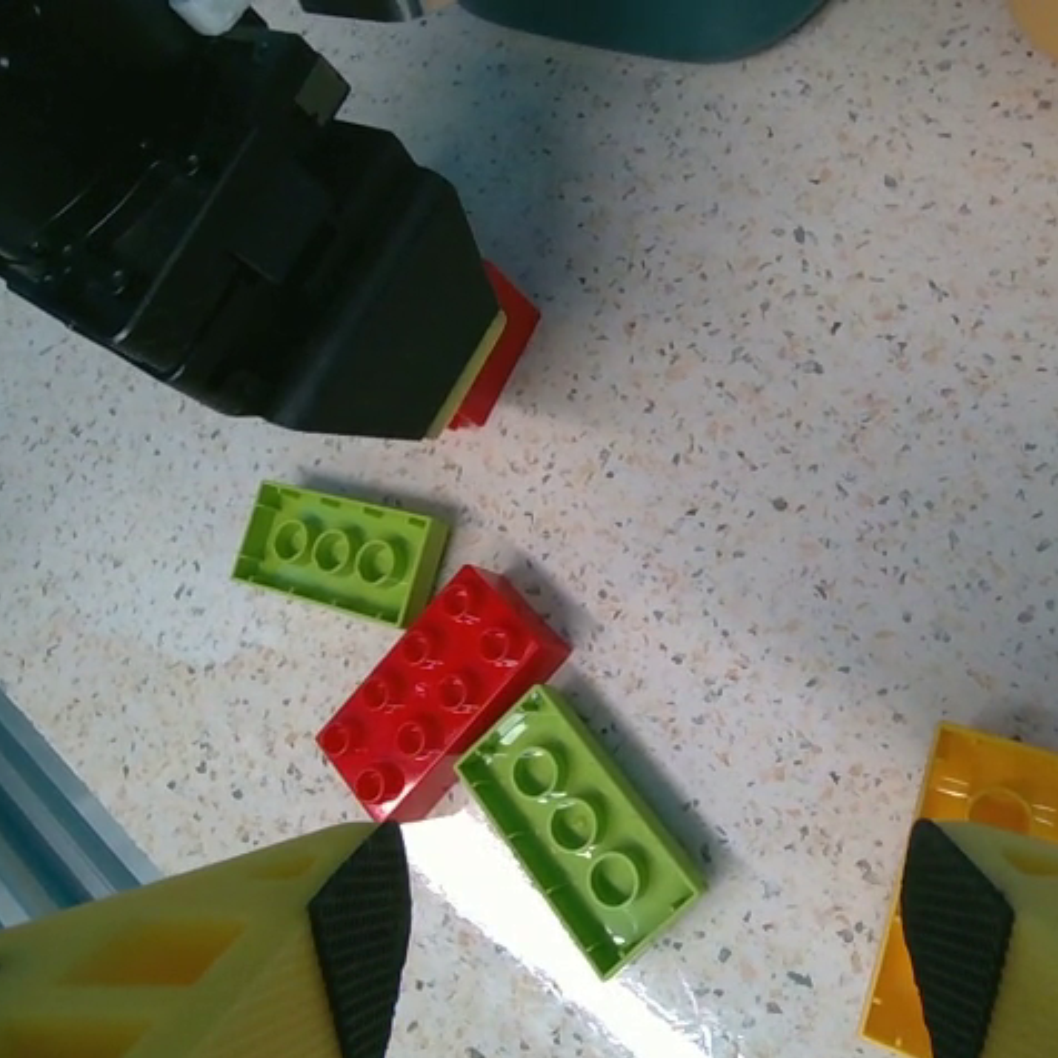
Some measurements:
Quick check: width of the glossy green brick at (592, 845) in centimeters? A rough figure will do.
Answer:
Approximately 3 centimeters.
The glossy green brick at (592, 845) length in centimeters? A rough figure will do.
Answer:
Probably 6 centimeters.
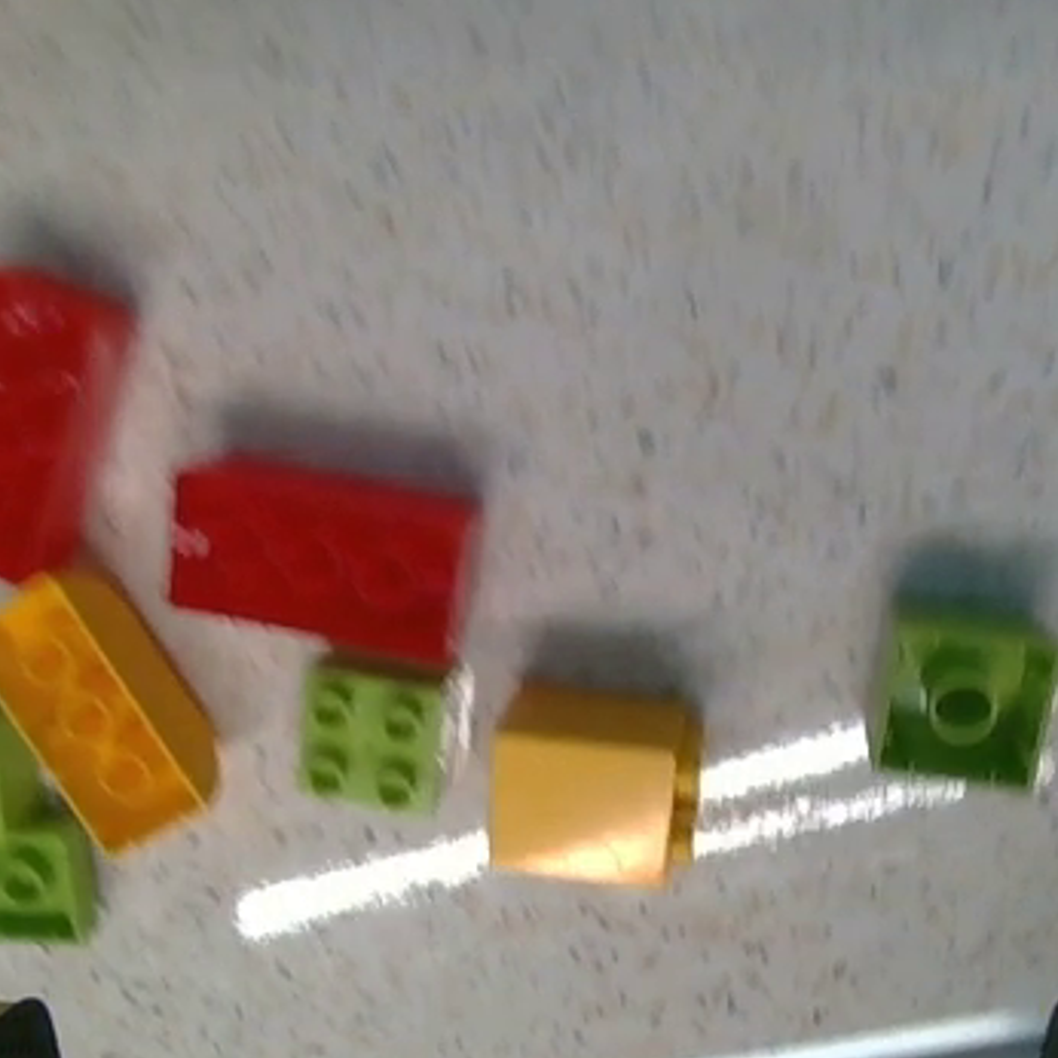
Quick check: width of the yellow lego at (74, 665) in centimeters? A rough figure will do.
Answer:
Approximately 4 centimeters.
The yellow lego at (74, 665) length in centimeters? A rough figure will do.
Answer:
Probably 6 centimeters.
